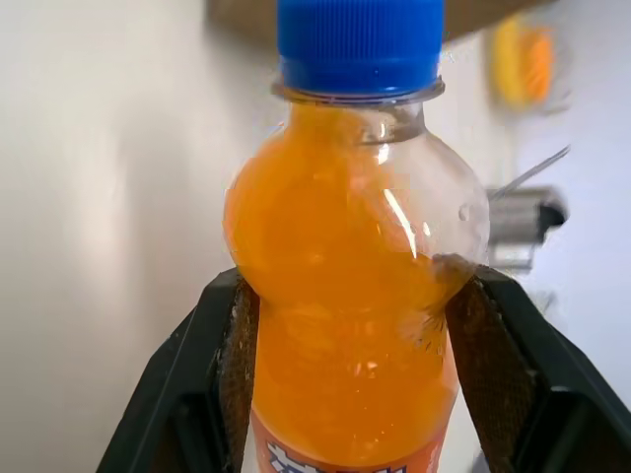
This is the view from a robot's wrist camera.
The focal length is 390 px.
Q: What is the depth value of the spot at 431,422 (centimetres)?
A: Approximately 9.5 centimeters.
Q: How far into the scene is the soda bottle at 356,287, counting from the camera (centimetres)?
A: The soda bottle at 356,287 sits about 7.4 centimeters away.
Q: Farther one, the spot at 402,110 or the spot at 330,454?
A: The spot at 330,454 is the more distant one.
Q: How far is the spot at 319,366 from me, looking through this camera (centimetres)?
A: It's about 8.6 centimeters away.
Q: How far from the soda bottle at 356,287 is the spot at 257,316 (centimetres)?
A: Looks like 2.9 centimeters.
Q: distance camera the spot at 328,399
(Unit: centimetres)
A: Looks like 8.9 centimeters.
